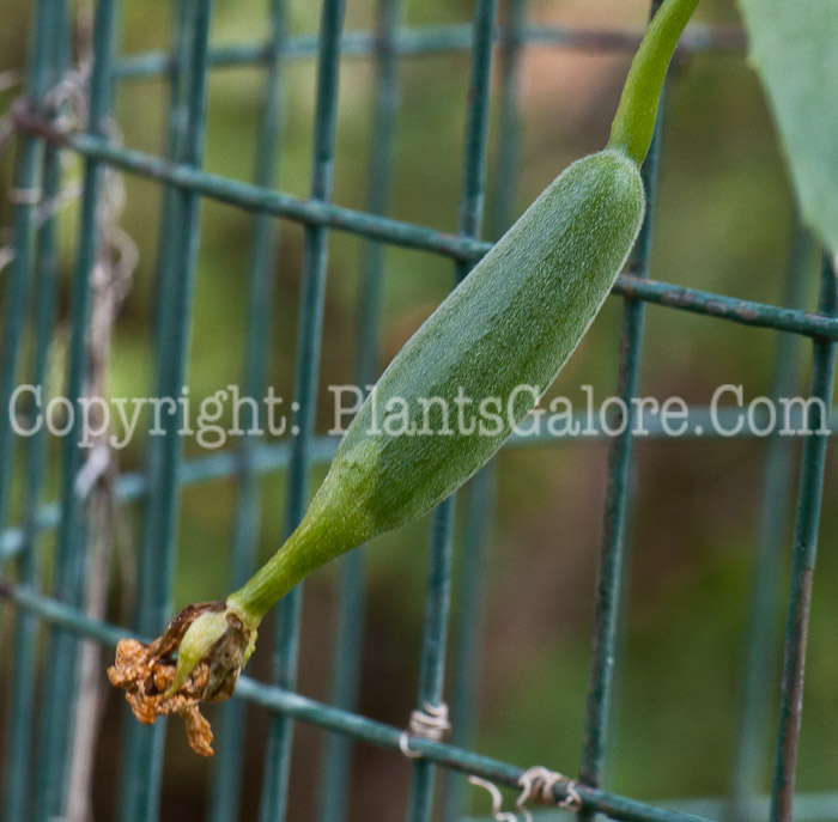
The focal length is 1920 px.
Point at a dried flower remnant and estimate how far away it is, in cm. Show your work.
Pixel: (188, 674)
Endpoints: (133, 712), (241, 621)
Size in pixels = √((241 - 133)² + (712 - 621)²) = 141 px
Actual size ≈ 2.6 cm
Depth = focal length · actual size / size in pixels = 1920 · 2.6 / 141 = 35.4 cm
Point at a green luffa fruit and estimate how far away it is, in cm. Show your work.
Pixel: (473, 367)
Endpoints: (257, 615), (638, 170)
Size in pixels = √((638 - 257)² + (615 - 170)²) = 586 px
Actual size ≈ 10.7 cm
Depth = focal length · actual size / size in pixels = 1920 · 10.7 / 586 = 35.1 cm
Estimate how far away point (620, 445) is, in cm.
41.7
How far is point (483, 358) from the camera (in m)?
0.348
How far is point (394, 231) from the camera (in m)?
0.434
